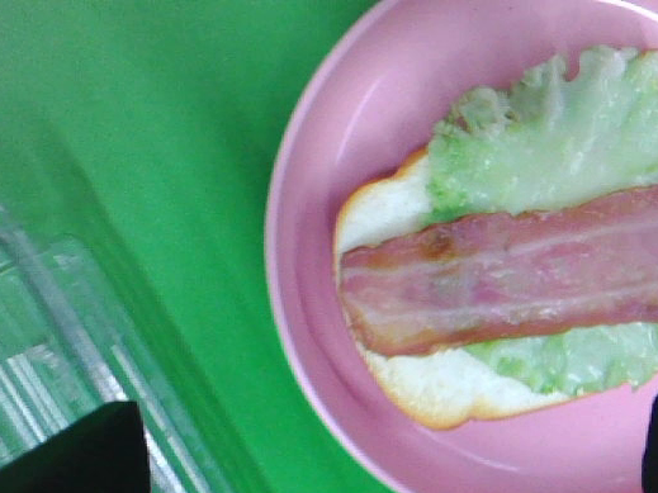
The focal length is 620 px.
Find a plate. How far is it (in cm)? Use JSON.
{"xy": [548, 475], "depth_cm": 24.7}
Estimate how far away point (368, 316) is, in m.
0.221
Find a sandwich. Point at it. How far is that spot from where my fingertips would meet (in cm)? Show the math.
Where the fingertips would meet: pixel (395, 440), depth ≈ 12.1 cm
Sandwich: pixel (557, 254), depth ≈ 21.3 cm
Ahead = object depth − fingertip depth = 21.3 − 12.1 = 9.2 cm
Right of the fingertips ≈ 5.5 cm
Down from the fingertips ≈ -3.9 cm
Straight-line distance = √(ahead² + right² + down²) = √(9.2² + 5.5² + (-3.9)²) = 11.4 cm
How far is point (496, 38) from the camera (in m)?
0.222
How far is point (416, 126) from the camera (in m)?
0.226
